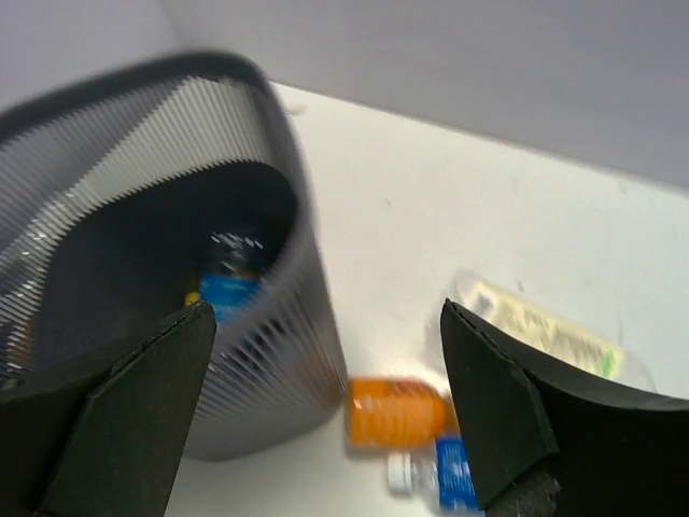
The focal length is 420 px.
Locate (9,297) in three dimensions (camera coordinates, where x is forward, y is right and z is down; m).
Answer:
(0.317, -0.255, 0.025)

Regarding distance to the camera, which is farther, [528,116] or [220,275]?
[528,116]

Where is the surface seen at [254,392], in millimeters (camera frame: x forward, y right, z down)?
(273, -59, 83)

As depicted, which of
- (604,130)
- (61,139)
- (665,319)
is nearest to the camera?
(61,139)

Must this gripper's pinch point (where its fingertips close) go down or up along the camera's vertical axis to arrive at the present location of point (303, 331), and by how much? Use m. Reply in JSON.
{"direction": "down", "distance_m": 0.024}

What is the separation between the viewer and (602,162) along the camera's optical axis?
55.4 centimetres

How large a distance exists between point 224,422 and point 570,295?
39.2cm

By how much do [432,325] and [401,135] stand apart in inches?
12.53

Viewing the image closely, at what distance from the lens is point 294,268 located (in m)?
0.207

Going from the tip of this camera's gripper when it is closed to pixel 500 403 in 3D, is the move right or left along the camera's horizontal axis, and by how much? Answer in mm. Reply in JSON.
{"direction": "right", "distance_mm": 41}

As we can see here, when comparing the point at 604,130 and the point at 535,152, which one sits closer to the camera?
the point at 604,130

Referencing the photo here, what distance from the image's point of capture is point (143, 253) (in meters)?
0.429

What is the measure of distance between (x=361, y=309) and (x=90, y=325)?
0.280 metres

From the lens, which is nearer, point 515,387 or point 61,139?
point 515,387

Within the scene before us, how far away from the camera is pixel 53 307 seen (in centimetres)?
34.8

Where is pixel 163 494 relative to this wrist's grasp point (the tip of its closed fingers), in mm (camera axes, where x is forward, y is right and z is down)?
(-40, -41, 44)

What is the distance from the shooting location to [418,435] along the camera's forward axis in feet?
1.237

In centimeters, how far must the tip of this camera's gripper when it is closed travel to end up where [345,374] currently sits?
29.8

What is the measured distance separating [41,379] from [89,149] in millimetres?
338

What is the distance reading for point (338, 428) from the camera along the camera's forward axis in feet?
1.440

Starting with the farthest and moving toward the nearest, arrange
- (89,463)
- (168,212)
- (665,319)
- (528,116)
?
1. (528,116)
2. (665,319)
3. (168,212)
4. (89,463)

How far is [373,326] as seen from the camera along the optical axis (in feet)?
1.616

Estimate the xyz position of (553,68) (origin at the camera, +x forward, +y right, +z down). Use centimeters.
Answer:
(49.4, 24.8, -23.3)

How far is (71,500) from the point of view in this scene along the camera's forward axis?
0.247 ft

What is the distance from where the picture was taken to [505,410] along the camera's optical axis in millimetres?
92

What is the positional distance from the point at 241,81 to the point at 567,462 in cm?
31.1
